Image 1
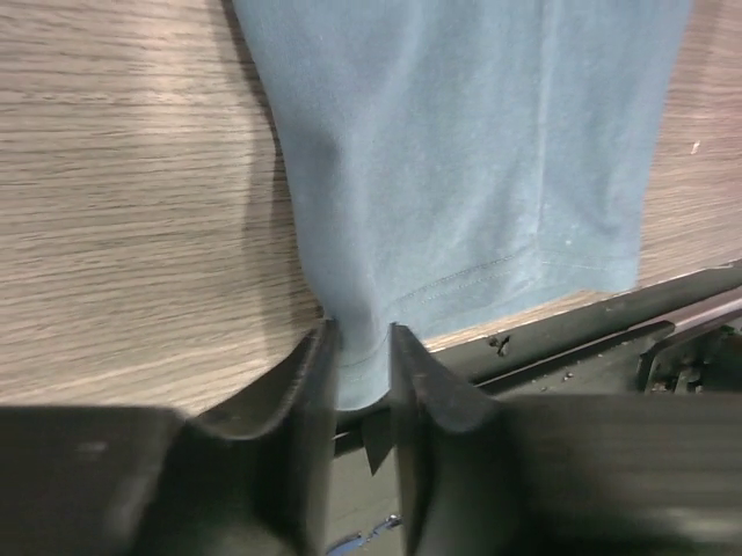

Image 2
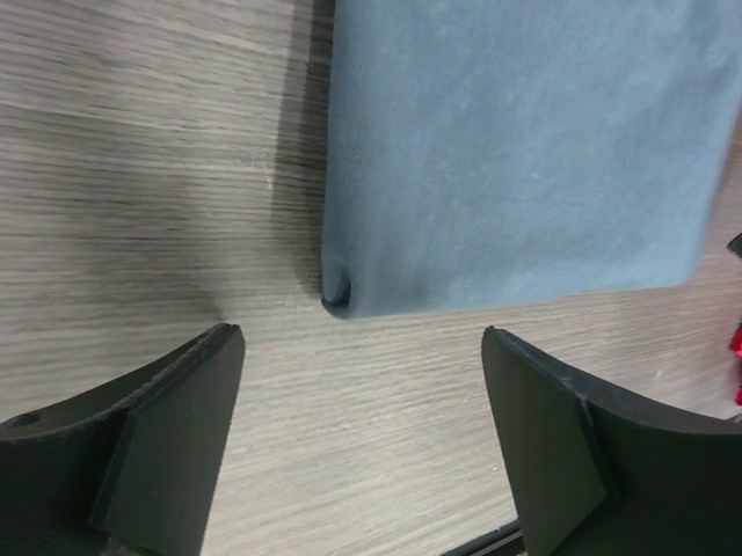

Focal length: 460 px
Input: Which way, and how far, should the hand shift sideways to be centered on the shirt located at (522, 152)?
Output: 2.2 inches right
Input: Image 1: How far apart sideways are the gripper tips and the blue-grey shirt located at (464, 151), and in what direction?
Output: 1.6 inches right
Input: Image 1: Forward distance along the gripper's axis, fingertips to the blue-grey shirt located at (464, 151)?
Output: 3.0 inches
